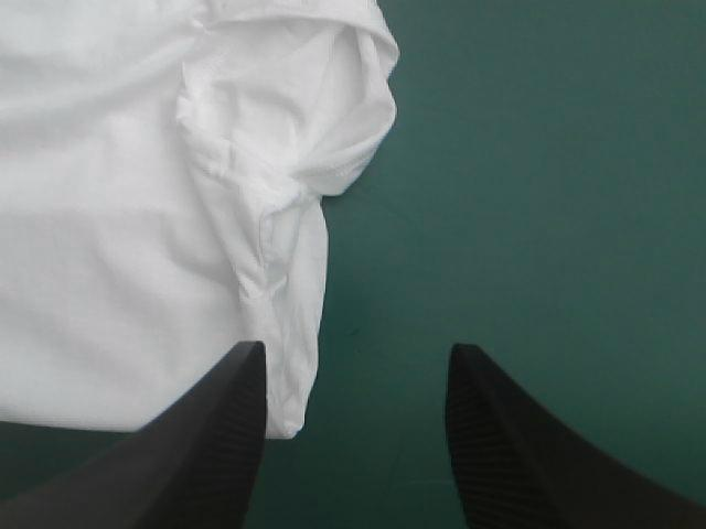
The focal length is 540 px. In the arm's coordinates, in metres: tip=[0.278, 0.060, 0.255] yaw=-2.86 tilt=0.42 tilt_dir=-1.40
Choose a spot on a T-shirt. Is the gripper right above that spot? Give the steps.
T-shirt: at (276, 331)
Going straight down, the gripper lands at: (336, 316)
Offset right in the picture ≈ -0.033 m
Offset up in the picture ≈ -0.008 m
Picture right, in the arm's axes = (cos(yaw), sin(yaw)) = (cos(-2.86), sin(-2.86)) = (-0.961, -0.278)
Picture up, in the arm's axes = (-sin(yaw), cos(yaw)) = (0.278, -0.961)
Move = offset right × picture right + offset up × picture up = -0.033 × (-0.961, -0.278) + (-0.008) × (0.278, -0.961) = (0.029, 0.017) m
New position = tip + move = (0.278, 0.060) + (0.029, 0.017) = (0.307, 0.077) m
Length of the move = √(0.029² + 0.017²) = 0.034 m
Lined up (within 0.02 m)? 0.034 ≥ 0.02, so no
